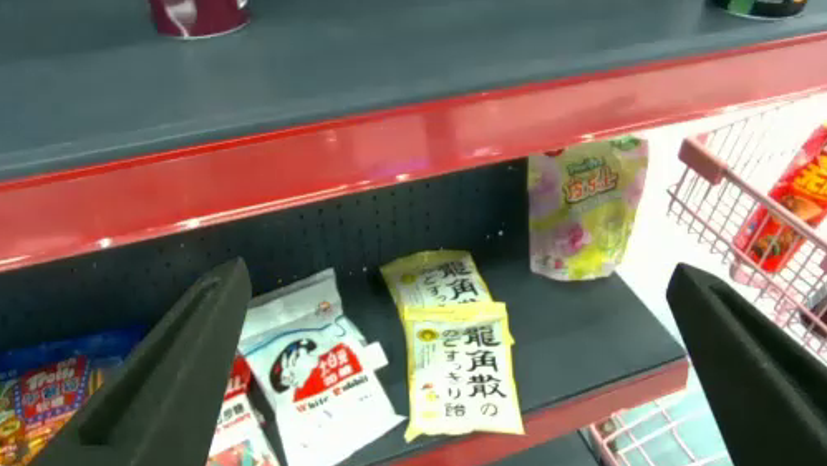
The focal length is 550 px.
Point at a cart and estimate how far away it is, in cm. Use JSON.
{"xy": [660, 445], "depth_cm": 114.8}
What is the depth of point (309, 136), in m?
0.29
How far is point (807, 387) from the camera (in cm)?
9.2
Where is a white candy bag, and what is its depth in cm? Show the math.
Pixel: (310, 355)
Endpoints: (265, 397), (380, 350)
Span in the image = sqrt((380 - 265)^2 + (397 - 350)^2) = 124 px
Actual span ≈ 14.2 cm
Depth = focal length * actual span / span in the image = 550 * 14.2 / 124 = 63.0 cm
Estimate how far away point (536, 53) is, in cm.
32.4
